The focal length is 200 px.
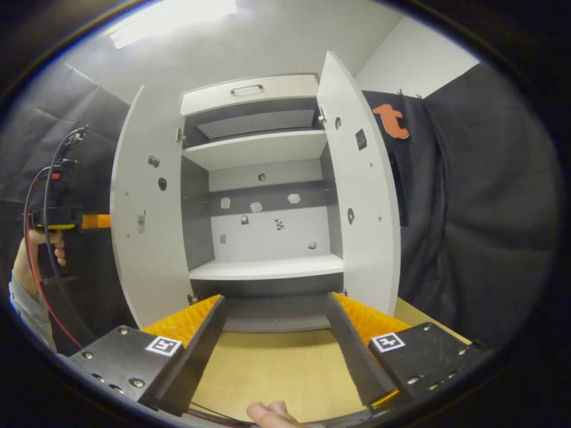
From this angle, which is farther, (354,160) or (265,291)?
(265,291)

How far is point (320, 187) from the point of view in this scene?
0.764 m

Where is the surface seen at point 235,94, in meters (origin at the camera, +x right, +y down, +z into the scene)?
(-0.157, -0.453, 0.500)

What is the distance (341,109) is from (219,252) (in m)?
0.734

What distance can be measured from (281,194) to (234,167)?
243 mm

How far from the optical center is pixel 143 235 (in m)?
0.325

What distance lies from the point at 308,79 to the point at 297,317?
95.5 cm

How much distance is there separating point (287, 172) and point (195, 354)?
762mm

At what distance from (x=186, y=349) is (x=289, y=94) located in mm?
682

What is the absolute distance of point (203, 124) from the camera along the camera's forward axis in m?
0.592

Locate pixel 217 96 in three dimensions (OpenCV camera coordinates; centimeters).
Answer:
(-22.2, -45.7, 49.6)

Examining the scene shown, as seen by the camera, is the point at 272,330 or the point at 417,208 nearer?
the point at 272,330

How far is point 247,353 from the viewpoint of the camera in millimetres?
452

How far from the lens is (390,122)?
0.775 meters

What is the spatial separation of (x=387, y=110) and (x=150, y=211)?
3.798ft

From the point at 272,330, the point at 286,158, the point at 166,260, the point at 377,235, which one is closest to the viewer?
the point at 377,235

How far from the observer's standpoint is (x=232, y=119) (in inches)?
24.02

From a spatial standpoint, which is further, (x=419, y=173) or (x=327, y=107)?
(x=419, y=173)

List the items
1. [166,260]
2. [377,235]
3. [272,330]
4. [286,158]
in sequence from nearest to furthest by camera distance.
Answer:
[377,235] → [166,260] → [272,330] → [286,158]

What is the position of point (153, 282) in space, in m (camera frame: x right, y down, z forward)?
(-0.296, 0.175, 0.327)

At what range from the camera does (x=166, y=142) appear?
1.372ft

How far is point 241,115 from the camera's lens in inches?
23.01

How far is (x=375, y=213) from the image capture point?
0.973ft
